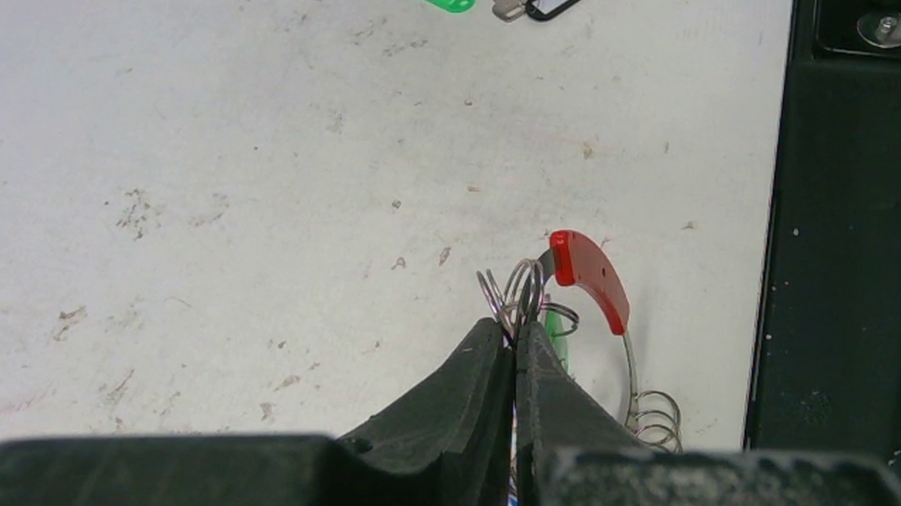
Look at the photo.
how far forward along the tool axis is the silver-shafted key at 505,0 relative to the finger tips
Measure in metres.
0.304 meters
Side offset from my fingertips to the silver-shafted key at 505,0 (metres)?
left 0.017 meters
